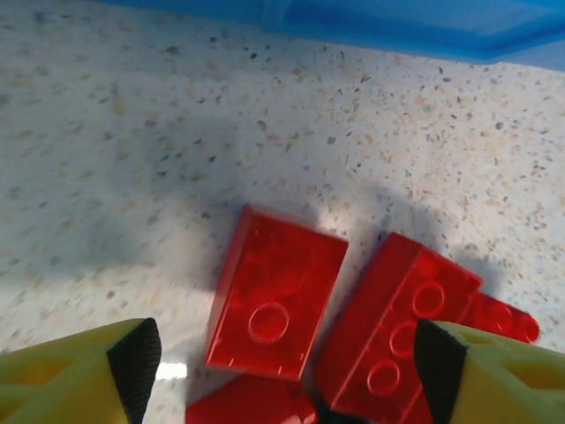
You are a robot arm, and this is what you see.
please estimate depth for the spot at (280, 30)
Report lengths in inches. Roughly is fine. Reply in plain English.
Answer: Relative to the camera, the spot at (280, 30) sits at a depth of 3 in.
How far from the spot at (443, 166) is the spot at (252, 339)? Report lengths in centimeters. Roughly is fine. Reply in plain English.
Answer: The distance of the spot at (252, 339) from the spot at (443, 166) is about 10 cm.
